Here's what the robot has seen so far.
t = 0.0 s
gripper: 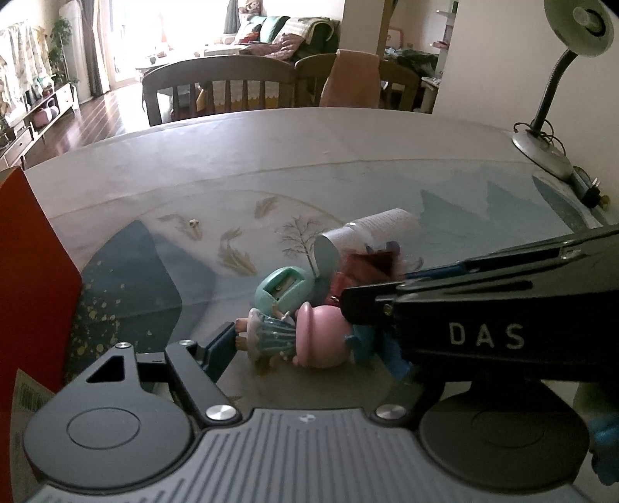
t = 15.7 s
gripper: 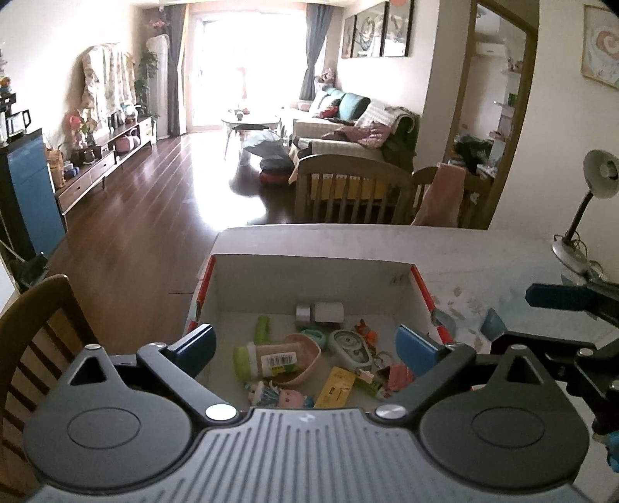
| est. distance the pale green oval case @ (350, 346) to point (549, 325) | 19 inches |
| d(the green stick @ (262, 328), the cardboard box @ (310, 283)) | 4 inches |
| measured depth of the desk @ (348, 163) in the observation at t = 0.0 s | 13 inches |
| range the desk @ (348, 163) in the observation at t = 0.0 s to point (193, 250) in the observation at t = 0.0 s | 8 inches |
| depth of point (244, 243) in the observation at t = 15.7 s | 23 inches |
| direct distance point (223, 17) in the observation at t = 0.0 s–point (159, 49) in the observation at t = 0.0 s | 42 inches |
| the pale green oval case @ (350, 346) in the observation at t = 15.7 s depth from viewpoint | 14 inches |
